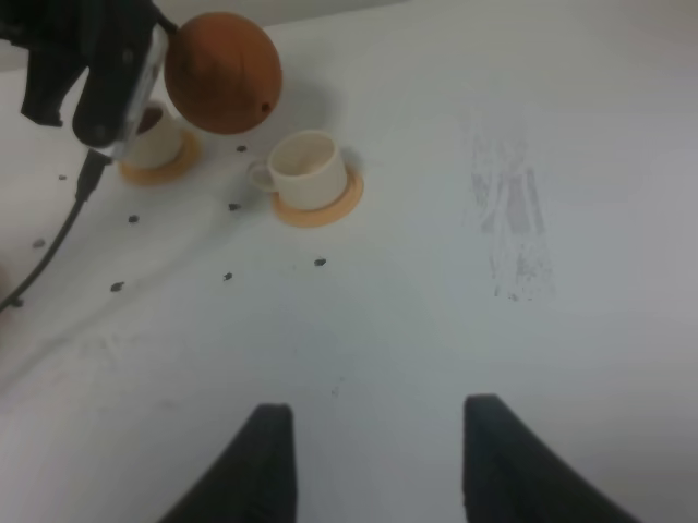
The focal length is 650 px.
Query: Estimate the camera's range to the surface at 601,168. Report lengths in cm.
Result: 47.8 cm.
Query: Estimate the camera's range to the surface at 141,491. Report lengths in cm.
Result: 39.0 cm.
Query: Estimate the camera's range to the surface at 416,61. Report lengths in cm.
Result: 61.5 cm.
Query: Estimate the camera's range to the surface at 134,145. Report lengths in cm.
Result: 55.4 cm.
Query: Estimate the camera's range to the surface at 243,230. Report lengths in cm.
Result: 51.7 cm.
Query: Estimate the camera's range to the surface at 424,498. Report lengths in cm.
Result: 35.2 cm.
